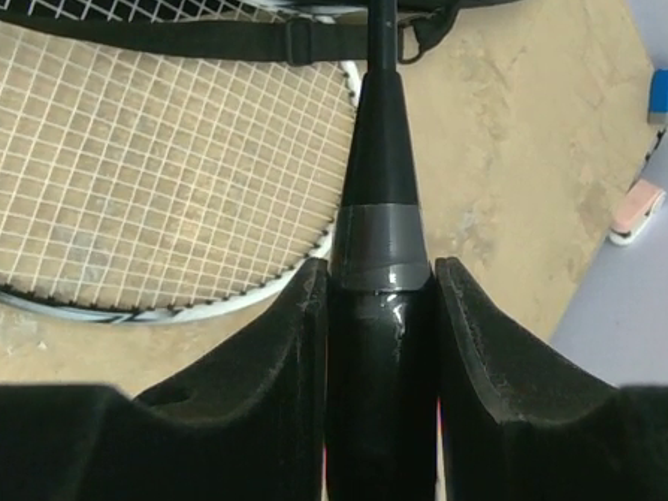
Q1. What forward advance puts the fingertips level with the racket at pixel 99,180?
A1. 106 mm.

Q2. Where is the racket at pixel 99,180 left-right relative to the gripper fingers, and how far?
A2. 128 mm to the left.

